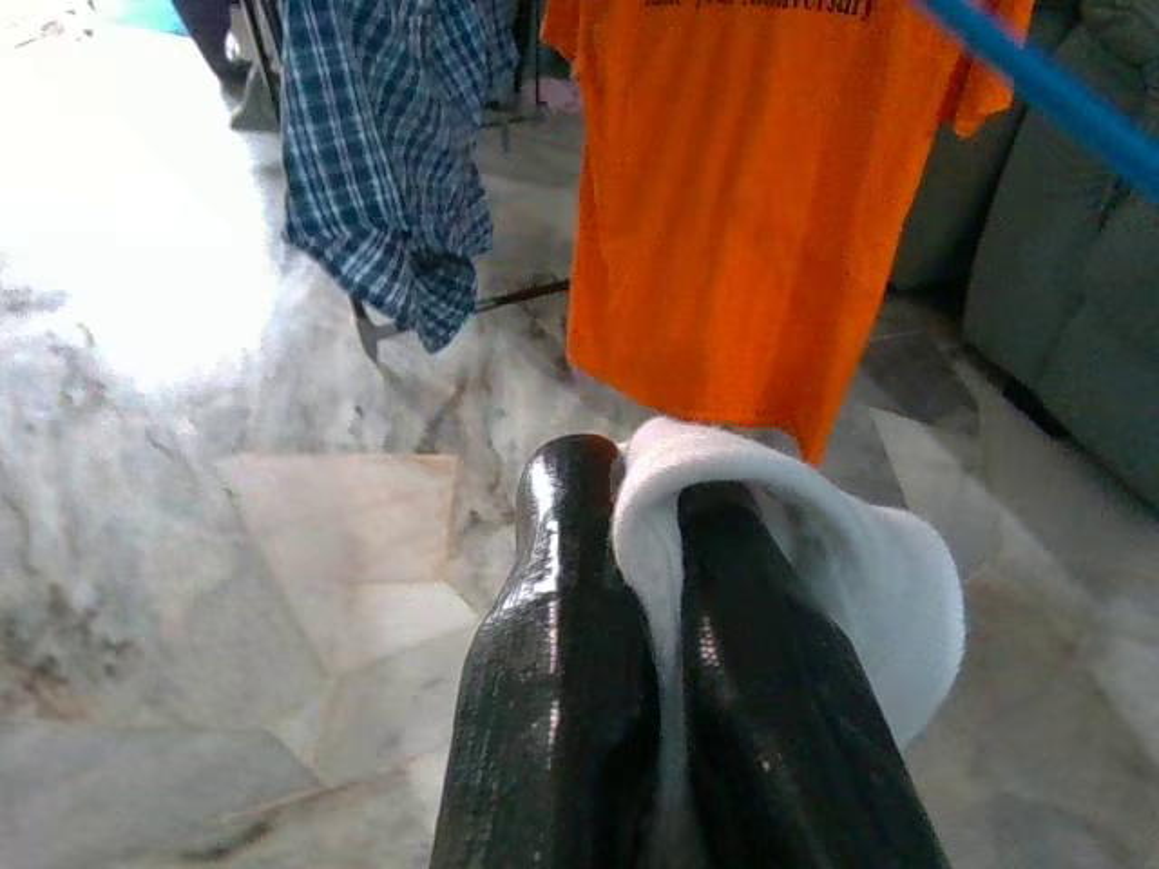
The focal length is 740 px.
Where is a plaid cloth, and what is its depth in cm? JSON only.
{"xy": [388, 80], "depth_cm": 59.1}
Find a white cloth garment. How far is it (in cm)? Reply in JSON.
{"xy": [875, 569], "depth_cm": 7.7}
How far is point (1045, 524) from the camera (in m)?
0.959
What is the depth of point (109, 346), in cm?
115.3
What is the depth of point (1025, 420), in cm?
109.1
